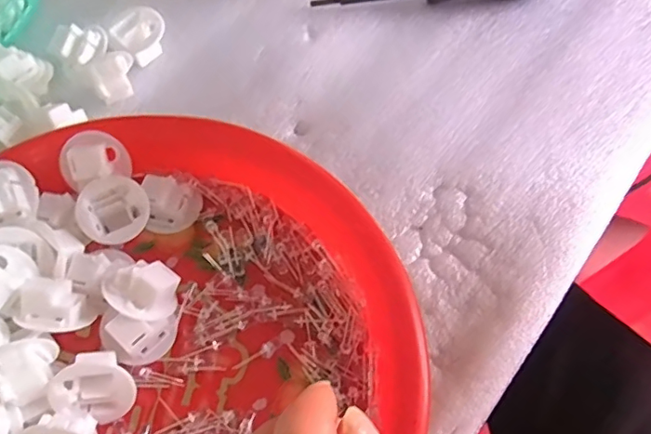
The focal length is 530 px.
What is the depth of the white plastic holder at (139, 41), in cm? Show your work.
Edges: (139, 6), (140, 67)
Real span ≈ 3.5 cm
Apparent span = √((140 - 139)² + (67 - 6)²) = 61 px
Depth = focal length · real span / apparent span = 530 · 3.5 / 61 = 30.4 cm
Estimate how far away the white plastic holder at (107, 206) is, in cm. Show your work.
Edges: (74, 210), (150, 210)
Real span ≈ 3.6 cm
Apparent span = 150 - 74 = 76 px
Depth = focal length · real span / apparent span = 530 · 3.6 / 76 = 25.1 cm
